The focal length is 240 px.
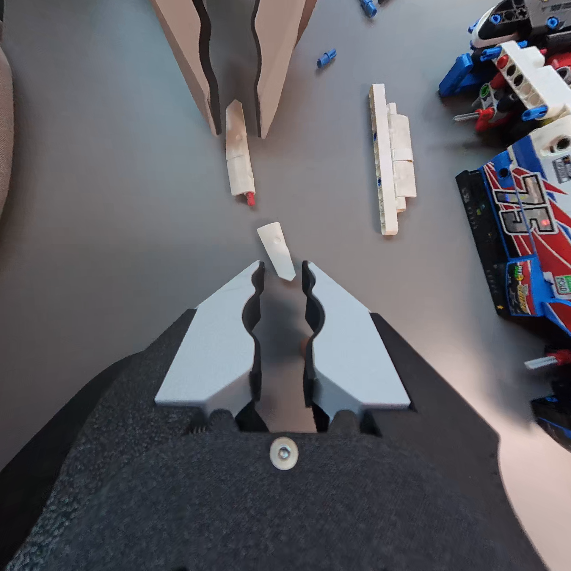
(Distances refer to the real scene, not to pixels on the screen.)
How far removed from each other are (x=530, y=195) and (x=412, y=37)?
0.140m

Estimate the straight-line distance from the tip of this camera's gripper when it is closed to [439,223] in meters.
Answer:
0.108

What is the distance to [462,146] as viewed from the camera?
6.52 inches

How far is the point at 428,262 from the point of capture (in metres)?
0.159

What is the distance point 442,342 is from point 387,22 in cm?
22.7

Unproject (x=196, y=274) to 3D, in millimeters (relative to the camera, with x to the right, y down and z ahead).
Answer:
(-57, -7, 155)

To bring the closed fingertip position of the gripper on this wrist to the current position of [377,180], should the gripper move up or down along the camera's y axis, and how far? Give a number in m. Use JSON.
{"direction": "up", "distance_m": 0.056}

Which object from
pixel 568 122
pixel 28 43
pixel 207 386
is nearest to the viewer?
pixel 207 386

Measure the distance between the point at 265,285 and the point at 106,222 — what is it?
11.2cm

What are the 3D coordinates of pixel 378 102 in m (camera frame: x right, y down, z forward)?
(0.062, -0.122, 0.159)

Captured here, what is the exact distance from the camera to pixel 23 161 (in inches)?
6.19

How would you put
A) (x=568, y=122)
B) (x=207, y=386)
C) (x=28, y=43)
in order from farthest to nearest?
(x=28, y=43) > (x=568, y=122) > (x=207, y=386)

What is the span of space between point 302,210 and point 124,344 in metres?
0.142

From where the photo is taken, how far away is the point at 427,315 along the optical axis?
15.6 centimetres

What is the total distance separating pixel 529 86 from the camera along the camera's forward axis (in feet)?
0.425

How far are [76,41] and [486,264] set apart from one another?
1.034 ft

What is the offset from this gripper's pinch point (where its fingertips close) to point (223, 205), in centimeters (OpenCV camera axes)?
(-4.1, -3.9, 0.6)

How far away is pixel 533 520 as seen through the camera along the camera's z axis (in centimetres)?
14.7

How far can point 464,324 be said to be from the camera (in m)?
0.156

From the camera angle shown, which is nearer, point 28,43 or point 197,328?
point 197,328

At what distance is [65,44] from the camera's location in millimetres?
164

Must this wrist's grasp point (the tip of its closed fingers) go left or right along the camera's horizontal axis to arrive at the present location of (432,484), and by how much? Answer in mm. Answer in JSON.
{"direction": "right", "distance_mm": 28}

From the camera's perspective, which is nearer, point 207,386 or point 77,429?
point 207,386

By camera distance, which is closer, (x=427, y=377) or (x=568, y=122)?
(x=427, y=377)

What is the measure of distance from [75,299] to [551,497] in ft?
1.053

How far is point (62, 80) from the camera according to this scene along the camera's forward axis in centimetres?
16.2

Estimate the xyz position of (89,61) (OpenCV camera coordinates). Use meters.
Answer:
(-0.134, -0.153, 0.164)
